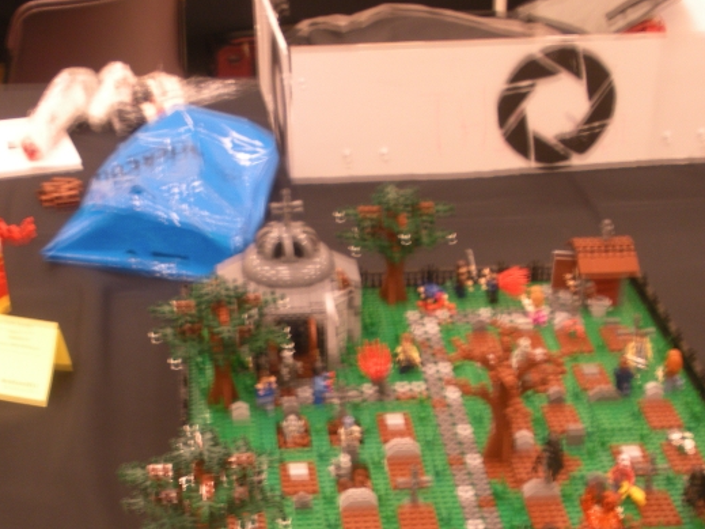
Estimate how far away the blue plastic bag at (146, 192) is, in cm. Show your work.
Endpoints: (44, 255), (270, 133)
Physical size ≈ 33.3 cm
Size in pixels = √((270 − 44)² + (255 − 133)²) = 257 px
Focal length ≈ 1290 px
Depth = focal length × physical size / size in pixels = 1290 × 33.3 / 257 = 167.1 cm
